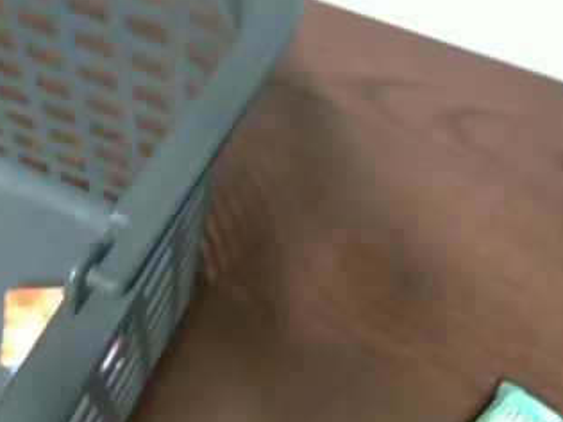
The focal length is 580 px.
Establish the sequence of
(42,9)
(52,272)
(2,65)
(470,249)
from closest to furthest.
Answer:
(42,9) → (2,65) → (52,272) → (470,249)

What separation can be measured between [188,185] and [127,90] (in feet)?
0.557

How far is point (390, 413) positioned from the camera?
0.413 m

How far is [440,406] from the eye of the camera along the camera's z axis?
419 mm

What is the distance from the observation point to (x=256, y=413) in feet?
1.322

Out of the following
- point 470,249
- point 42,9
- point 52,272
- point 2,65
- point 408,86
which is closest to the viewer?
point 42,9

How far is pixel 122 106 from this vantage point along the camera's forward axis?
12.99 inches

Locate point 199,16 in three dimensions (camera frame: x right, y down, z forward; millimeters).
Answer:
(-36, -83, 255)

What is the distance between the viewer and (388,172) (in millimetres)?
527

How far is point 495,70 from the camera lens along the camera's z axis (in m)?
0.608

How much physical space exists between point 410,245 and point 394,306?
0.058 m

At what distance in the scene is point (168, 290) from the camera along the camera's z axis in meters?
0.320

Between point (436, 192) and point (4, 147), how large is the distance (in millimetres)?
356

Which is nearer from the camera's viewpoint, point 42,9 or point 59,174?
point 42,9

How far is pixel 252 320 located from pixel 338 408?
9.0 centimetres

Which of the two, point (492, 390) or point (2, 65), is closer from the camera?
point (2, 65)

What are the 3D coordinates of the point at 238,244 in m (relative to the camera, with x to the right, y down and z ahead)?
(-0.036, 0.027, 0.474)

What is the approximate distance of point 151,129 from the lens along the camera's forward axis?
337 millimetres

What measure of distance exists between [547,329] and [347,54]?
0.321m

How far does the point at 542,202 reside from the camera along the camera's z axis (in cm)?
52.6

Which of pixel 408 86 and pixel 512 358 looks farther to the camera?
pixel 408 86

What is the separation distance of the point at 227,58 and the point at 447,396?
32.8 centimetres

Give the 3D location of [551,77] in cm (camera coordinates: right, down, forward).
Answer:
(27.2, -13.4, 61.1)
